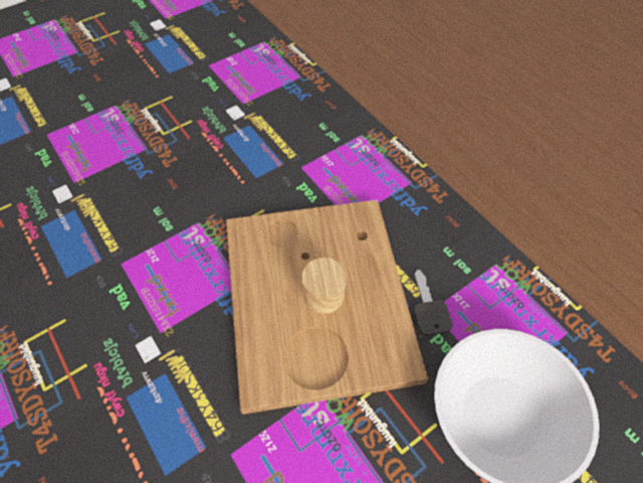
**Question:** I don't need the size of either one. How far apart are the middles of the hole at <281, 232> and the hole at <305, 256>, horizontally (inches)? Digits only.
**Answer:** 1.3

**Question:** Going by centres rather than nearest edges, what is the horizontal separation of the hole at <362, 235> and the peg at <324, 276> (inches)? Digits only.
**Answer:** 2.6

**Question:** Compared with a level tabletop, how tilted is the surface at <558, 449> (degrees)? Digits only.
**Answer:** 48

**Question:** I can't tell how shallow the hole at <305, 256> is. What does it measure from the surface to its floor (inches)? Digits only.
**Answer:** 0.3

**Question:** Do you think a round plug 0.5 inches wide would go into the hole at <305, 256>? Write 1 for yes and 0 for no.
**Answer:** 0

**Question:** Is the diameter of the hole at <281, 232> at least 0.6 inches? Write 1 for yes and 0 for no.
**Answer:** 1

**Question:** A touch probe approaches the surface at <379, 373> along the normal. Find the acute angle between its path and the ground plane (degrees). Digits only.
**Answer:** 90

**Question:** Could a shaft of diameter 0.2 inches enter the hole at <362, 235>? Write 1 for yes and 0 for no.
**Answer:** 1

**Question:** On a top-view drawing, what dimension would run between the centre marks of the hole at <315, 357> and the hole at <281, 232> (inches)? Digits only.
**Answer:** 4.5

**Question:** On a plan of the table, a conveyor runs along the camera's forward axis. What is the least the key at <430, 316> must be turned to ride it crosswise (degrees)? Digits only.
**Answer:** 80

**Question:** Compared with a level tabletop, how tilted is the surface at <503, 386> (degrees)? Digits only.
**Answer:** 0

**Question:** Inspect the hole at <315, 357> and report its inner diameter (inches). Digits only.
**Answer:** 1.9

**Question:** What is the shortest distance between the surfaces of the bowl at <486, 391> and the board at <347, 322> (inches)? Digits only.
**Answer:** 0.5

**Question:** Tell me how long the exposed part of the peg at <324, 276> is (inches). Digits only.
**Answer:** 1.2

